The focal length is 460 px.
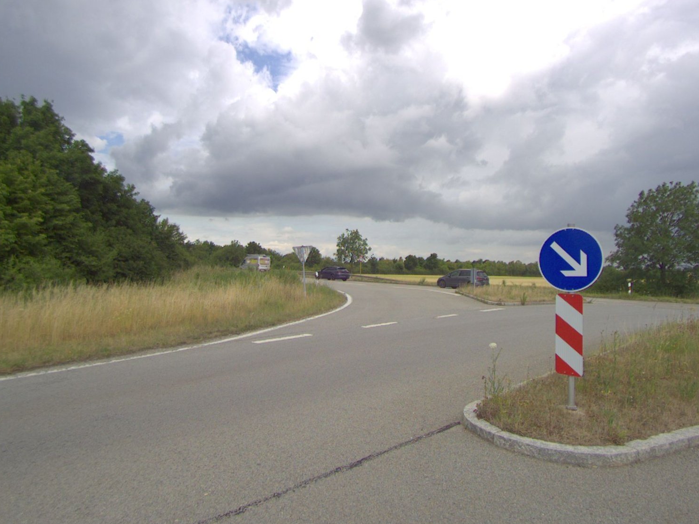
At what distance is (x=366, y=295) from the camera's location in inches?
834

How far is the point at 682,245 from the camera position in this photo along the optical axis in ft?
117

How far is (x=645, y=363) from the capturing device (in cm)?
633

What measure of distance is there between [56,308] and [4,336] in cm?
163

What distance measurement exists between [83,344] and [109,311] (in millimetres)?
3687

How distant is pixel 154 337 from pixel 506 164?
24.7 ft

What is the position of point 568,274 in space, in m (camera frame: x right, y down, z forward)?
(2.07, 0.12, 4.59)

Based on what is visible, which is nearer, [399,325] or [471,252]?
[471,252]

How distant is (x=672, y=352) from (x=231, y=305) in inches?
474

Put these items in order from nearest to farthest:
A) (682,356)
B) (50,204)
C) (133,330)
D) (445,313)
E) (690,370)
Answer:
(690,370) < (682,356) < (133,330) < (445,313) < (50,204)

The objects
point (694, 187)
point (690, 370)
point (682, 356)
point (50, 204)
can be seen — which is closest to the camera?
point (690, 370)

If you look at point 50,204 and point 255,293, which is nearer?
point 255,293

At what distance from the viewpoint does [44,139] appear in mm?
22678

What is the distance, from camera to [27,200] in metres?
19.3

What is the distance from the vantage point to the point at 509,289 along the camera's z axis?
68.2 feet

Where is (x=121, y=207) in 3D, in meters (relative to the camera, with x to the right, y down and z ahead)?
(-13.73, -3.15, 27.02)

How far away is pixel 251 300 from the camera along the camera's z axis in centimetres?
1686

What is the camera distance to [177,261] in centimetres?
3716

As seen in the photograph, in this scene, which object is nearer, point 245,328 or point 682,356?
point 682,356

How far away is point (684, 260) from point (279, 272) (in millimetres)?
31766

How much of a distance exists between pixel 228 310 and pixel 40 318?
522 cm

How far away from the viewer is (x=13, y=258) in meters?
16.2

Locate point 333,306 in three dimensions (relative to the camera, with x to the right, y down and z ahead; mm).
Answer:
(-580, 1471, 15920)
